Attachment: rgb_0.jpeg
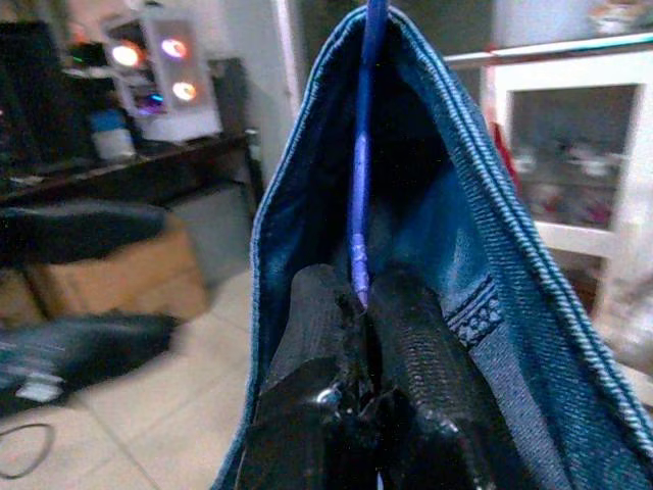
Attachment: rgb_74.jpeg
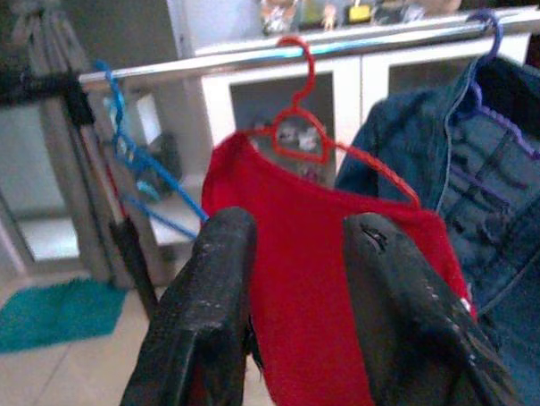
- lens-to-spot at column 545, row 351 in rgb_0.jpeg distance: 72 millimetres
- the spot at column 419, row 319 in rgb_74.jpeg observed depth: 61 millimetres
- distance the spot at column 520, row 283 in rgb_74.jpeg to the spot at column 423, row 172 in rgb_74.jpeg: 145 millimetres
